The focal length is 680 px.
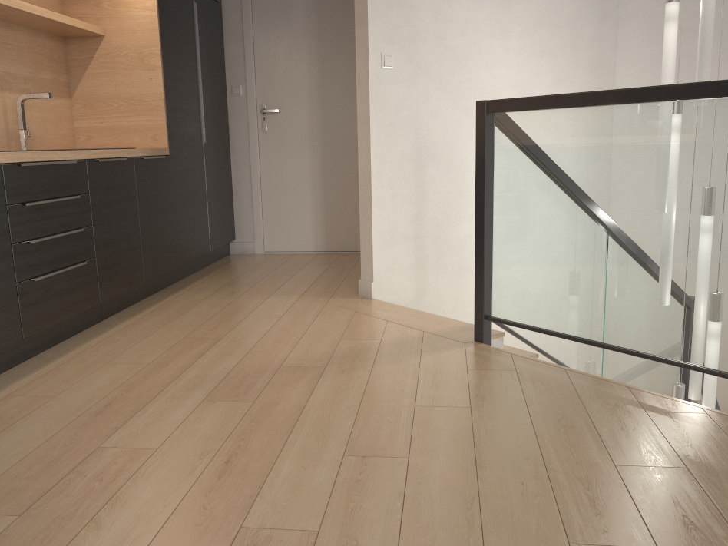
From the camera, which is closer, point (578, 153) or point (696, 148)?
point (696, 148)

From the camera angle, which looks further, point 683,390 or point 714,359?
point 683,390

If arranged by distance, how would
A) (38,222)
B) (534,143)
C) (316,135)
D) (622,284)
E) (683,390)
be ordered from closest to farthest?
(622,284), (534,143), (38,222), (683,390), (316,135)

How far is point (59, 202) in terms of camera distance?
295 centimetres

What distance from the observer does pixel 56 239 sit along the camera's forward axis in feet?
9.61

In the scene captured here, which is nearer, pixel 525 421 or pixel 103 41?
pixel 525 421

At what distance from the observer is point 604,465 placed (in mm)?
1793

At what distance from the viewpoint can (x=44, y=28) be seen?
3.75 meters

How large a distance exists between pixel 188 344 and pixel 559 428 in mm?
1657

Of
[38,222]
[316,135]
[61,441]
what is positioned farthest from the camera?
[316,135]

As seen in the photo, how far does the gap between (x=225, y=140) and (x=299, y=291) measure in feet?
5.79

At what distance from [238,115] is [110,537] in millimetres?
4190

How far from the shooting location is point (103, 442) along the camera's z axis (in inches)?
78.5

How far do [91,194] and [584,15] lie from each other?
3368 millimetres

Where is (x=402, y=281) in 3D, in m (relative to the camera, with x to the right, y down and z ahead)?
(0.22, 0.05, 3.88)

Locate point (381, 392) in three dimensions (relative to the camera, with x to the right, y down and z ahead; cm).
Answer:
(6, 41, 236)

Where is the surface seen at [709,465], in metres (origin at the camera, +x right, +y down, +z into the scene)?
(0.90, 0.50, 1.78)

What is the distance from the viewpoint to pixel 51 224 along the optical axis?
114 inches

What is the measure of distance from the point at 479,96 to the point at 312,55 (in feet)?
5.27

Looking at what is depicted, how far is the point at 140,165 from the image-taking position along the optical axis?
3.74 m

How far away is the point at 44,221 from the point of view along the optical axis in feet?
9.32

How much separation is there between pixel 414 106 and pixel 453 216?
0.71 metres

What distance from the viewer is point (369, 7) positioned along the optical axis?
3.49m
